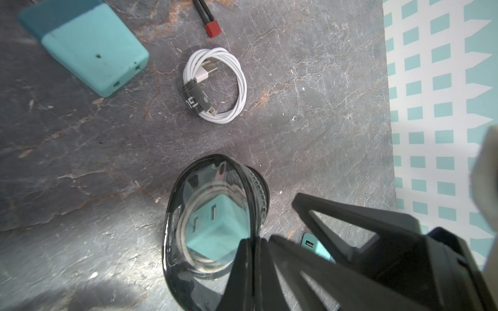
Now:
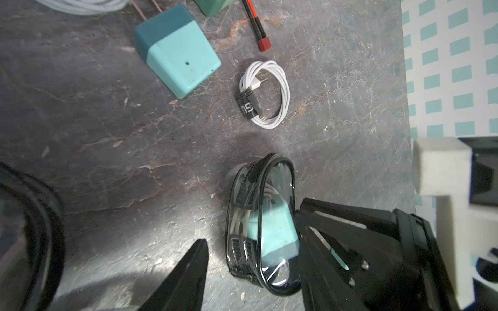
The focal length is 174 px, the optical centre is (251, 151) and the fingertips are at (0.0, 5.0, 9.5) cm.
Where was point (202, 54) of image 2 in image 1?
[120, 44]
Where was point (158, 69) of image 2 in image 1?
[64, 64]
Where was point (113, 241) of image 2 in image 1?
[30, 261]
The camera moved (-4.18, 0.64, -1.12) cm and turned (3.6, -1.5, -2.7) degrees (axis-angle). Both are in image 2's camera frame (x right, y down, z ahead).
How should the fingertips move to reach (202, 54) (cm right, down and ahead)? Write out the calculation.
In image 1: (120, 44)
Lens distortion: small
With the camera's turn undone = (120, 44) rotated by (-3.6, 1.5, 2.7) degrees = (136, 55)
Shift in x = 136 − 202 = -66 px
Pixels from centre = 136 − 251 = -115 px
Depth = (focal length × move right − pixels from centre × move ahead) ÷ shift = (174 × (-4.18) − (-115) × (-1.12)) ÷ (-66) = (-727.32 − 128.8) ÷ (-66) = -856.12 ÷ (-66) = 13.0 cm
Right of the camera ≈ -3.6 cm
Down from the camera ≈ -6.8 cm
From the fingertips = (right, down, depth) − fingertips = (-3.6, -6.8, 13.0) − (0.0, 5.0, 9.5) = (-3.6, -11.8, 3.5) cm
Would the fingertips close on that exact spot? no
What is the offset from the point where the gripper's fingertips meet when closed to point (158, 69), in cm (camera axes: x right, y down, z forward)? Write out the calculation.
In image 1: (64, 64)
Lens distortion: small
With the camera's turn undone = (64, 64) rotated by (-3.6, 1.5, 2.7) degrees = (83, 71)
Shift in x = 83 − 158 = -75 px
Pixels from centre = 83 − 251 = -168 px
Depth = (focal length × move right − pixels from centre × move ahead) ÷ shift = (174 × (-4.18) − (-168) × (-1.12)) ÷ (-75) = (-727.32 − 188.16) ÷ (-75) = -915.48 ÷ (-75) = 12.2 cm
Right of the camera ≈ -6.5 cm
Down from the camera ≈ -5.4 cm
From the fingertips = (right, down, depth) − fingertips = (-6.5, -5.4, 12.2) − (0.0, 5.0, 9.5) = (-6.5, -10.4, 2.7) cm
Would the fingertips close on that exact spot? no
